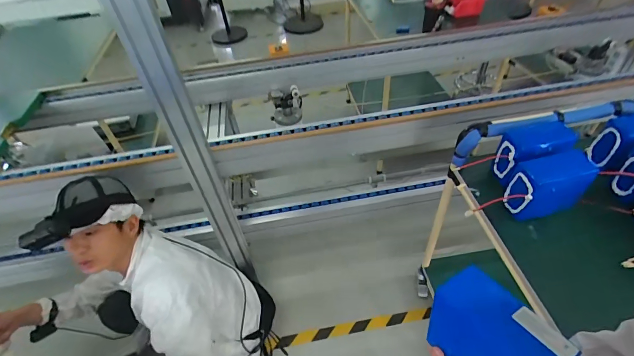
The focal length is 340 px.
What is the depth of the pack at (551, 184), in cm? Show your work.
Edges: (504, 195), (599, 171)
Actual size ≈ 22.7 cm
Apparent size = √((599 - 504)² + (195 - 171)²) = 98 px
Distance from the camera = focal length × actual size / apparent size = 340 × 22.7 / 98 = 78.8 cm
